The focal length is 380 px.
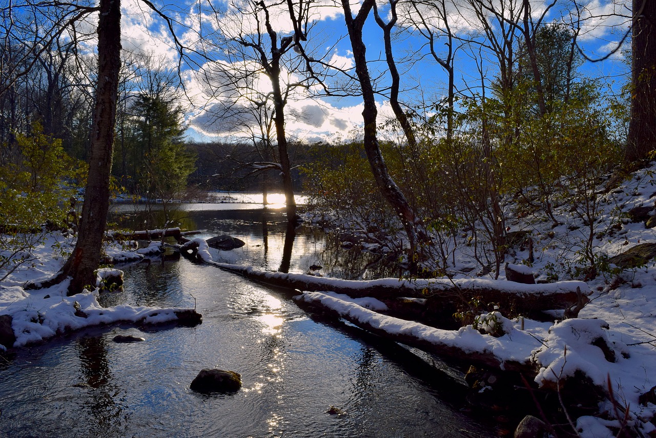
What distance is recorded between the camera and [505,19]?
16.2m

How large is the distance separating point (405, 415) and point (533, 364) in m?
1.43

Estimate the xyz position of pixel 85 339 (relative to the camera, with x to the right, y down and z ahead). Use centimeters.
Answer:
(-372, 185, 579)

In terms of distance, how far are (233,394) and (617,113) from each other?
24.1 feet

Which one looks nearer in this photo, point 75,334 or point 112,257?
point 75,334

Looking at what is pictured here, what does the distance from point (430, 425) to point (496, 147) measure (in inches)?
194

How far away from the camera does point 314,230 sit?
21203 mm

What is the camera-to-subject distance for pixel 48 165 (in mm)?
11508

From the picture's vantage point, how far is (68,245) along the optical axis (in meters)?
11.4

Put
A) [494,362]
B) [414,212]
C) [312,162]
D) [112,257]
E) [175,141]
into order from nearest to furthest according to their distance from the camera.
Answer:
1. [494,362]
2. [414,212]
3. [112,257]
4. [312,162]
5. [175,141]

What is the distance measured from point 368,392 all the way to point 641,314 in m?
3.76

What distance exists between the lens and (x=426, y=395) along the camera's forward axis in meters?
4.42

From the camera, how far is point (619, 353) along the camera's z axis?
392 cm

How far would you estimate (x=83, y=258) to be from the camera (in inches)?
273

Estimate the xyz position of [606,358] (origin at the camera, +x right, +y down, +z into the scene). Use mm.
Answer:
(2843, 1420, 3855)

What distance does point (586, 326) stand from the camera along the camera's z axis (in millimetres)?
3906

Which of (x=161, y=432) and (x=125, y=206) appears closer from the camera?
(x=161, y=432)

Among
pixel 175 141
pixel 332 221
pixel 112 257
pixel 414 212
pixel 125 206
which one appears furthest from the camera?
pixel 175 141

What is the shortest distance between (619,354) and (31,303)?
8137 mm

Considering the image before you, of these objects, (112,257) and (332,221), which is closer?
(112,257)

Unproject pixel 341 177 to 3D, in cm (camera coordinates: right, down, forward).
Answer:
(54, -172, 1555)

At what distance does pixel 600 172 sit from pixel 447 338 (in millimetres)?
5439

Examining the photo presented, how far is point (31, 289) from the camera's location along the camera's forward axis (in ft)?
22.8
